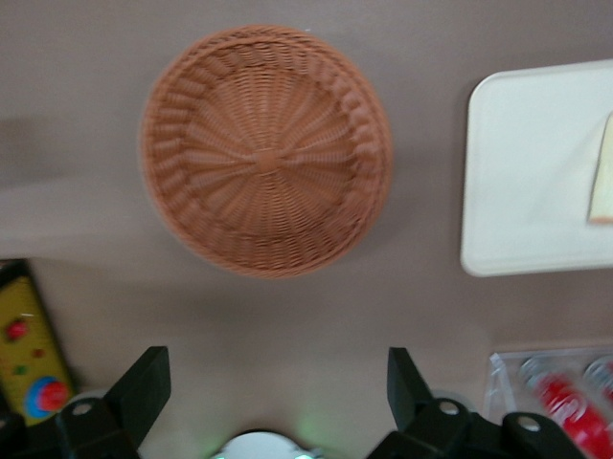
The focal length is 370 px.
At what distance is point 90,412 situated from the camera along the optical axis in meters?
0.103

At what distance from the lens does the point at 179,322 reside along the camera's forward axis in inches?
22.99

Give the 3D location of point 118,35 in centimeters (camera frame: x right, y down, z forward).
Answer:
(-22.6, -23.5, 43.6)

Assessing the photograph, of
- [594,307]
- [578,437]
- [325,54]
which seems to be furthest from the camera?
[594,307]

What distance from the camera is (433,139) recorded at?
46.9 cm

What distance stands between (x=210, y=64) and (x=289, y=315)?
361 millimetres

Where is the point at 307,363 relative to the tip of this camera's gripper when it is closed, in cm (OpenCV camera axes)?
(1.0, 15.9, 44.2)

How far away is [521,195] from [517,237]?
0.061m

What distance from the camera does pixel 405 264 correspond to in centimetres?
53.4

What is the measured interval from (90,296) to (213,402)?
0.270m

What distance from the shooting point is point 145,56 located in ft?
1.455

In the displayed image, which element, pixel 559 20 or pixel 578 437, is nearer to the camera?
pixel 559 20

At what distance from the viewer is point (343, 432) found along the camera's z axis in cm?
66.1

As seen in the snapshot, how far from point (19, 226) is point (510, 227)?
27.29 inches

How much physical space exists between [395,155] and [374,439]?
507mm

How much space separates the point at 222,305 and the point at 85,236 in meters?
0.221

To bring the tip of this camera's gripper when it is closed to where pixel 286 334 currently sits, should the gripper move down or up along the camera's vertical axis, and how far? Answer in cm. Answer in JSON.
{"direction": "down", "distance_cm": 10.5}

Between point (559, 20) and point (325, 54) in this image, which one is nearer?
point (325, 54)

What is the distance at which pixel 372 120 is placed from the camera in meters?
0.410

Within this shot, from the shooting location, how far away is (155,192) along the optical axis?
0.450 meters

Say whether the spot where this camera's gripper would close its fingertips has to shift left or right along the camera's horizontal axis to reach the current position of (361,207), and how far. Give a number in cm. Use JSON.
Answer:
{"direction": "right", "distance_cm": 7.7}

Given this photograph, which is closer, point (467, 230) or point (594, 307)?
point (467, 230)

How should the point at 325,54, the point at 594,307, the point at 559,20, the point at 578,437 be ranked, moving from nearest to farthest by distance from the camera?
the point at 325,54 < the point at 559,20 < the point at 578,437 < the point at 594,307

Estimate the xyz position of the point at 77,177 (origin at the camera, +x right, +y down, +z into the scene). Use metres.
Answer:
(-0.315, -0.078, 0.502)

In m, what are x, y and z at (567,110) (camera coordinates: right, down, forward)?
(0.315, -0.151, 0.450)

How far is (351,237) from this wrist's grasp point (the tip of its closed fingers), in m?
0.312

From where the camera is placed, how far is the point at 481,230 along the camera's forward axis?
510 millimetres
